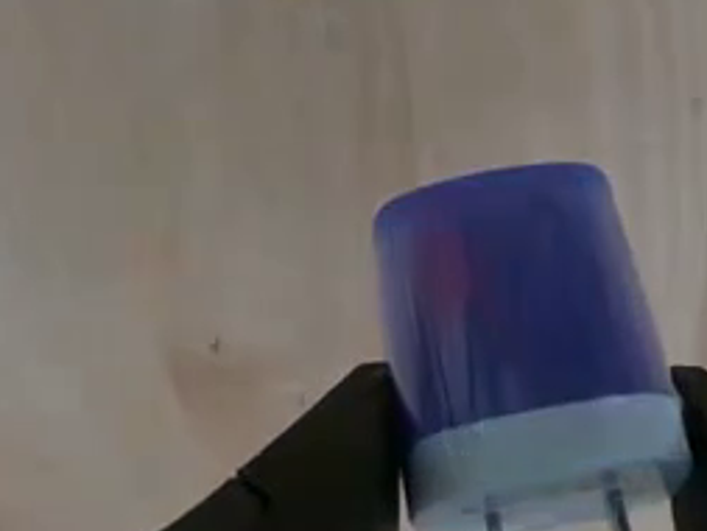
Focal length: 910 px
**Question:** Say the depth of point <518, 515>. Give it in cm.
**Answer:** 9

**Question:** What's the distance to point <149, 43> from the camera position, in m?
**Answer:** 0.13

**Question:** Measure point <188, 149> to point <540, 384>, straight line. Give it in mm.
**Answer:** 77

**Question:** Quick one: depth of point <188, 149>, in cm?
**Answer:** 14

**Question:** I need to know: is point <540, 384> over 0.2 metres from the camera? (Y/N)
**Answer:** N

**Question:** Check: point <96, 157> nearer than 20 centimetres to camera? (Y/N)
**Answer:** Y

